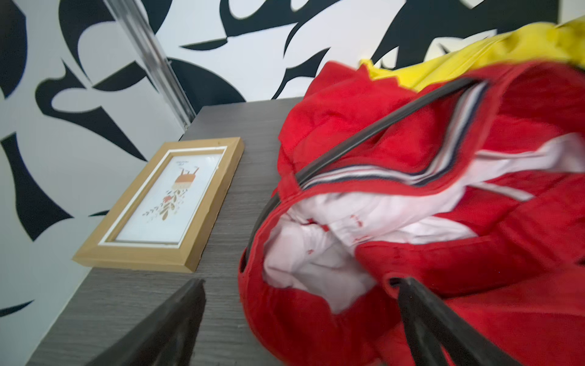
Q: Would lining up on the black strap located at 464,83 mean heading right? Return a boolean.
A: true
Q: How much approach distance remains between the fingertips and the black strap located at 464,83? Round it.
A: 0.09 metres
